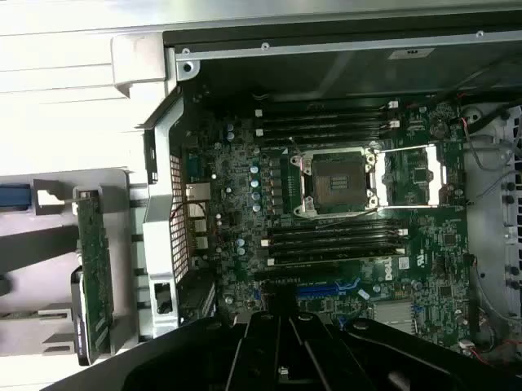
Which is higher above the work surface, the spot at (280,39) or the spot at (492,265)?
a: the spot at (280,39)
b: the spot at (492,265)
a
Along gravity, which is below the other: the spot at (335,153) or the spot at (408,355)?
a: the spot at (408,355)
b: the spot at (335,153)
b
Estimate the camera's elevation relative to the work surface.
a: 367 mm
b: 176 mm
a
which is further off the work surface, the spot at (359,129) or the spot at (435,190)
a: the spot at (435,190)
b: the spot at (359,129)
a
